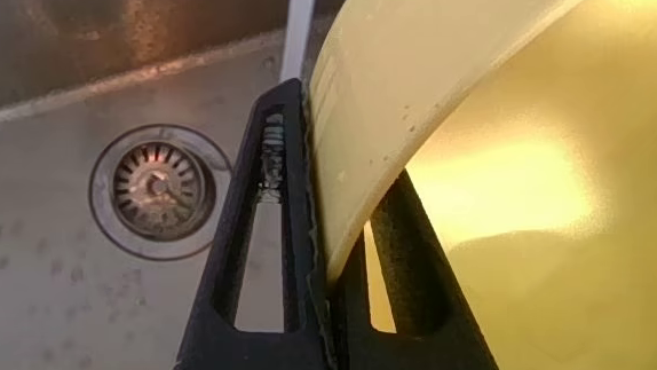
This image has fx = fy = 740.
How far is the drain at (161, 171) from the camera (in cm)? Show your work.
Real span ≈ 11.3 cm
Opposite edges: (137, 256), (175, 126)
Apparent span = √((175 - 137)² + (256 - 126)²) = 135 px
Depth = focal length · real span / apparent span = 740 · 11.3 / 135 = 61.9 cm
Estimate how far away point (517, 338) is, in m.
0.162
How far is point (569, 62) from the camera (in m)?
0.162
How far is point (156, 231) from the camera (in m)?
0.597
